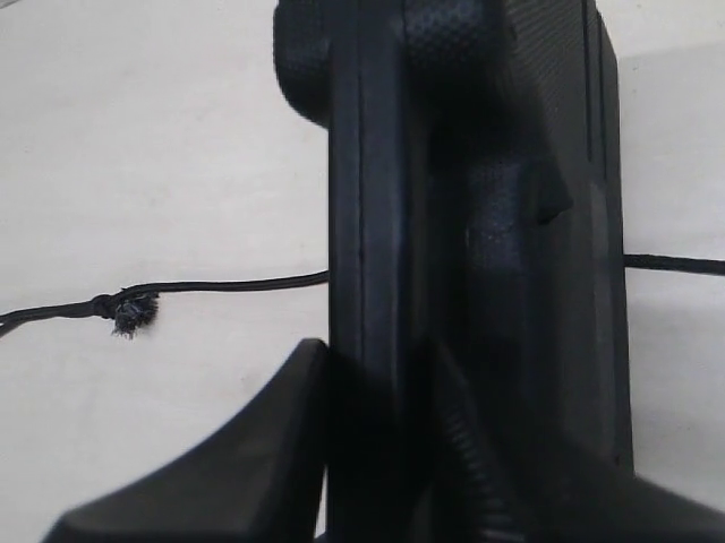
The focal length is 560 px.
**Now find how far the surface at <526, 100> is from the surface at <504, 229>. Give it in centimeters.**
Straight line: 2.8cm.

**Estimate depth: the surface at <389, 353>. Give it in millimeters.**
Its depth is about 100mm.

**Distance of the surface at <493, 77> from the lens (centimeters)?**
10.7cm, roughly.

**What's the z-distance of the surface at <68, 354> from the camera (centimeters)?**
The surface at <68, 354> sits about 49.0cm away.

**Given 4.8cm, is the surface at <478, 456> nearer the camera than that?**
No.

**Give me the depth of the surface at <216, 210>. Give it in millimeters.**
421mm from the camera.

